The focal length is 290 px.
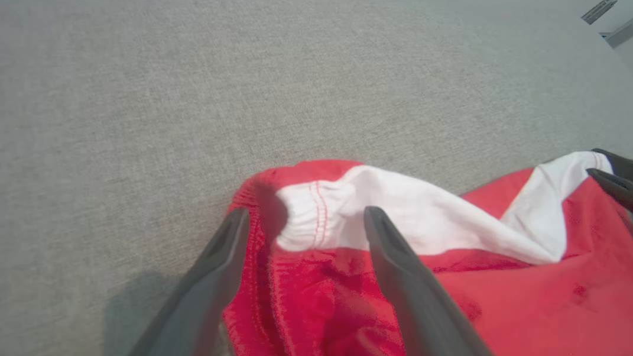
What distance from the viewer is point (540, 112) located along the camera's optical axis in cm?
26.5

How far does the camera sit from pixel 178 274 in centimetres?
10.2

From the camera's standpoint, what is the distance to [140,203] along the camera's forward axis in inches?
4.25

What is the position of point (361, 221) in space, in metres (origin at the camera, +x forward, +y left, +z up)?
(0.110, -0.017, -0.017)

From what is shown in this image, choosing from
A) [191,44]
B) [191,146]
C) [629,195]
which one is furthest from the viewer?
[629,195]

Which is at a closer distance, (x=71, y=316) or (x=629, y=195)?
(x=71, y=316)

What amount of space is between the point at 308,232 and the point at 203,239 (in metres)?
0.043

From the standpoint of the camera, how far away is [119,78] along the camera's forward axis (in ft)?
0.425

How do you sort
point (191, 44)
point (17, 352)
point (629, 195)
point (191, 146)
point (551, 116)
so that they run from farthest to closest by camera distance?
1. point (551, 116)
2. point (629, 195)
3. point (191, 44)
4. point (191, 146)
5. point (17, 352)

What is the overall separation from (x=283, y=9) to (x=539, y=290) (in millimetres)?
225

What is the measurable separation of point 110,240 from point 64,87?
7.2cm

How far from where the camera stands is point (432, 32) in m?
0.261

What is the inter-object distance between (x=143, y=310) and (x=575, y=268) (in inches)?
8.42

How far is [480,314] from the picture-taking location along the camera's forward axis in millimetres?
125

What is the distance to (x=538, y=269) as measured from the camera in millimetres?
144

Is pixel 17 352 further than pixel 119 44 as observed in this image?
No

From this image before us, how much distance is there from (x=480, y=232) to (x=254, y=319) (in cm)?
10.5

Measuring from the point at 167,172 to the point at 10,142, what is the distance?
0.056 metres

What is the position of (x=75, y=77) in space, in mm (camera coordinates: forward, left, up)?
(122, 104, 44)

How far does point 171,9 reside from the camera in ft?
0.539

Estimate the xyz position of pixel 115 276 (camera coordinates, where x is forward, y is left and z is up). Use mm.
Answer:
(94, 68, -34)

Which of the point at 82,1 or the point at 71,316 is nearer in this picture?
the point at 71,316

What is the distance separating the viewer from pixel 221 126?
13.6 centimetres
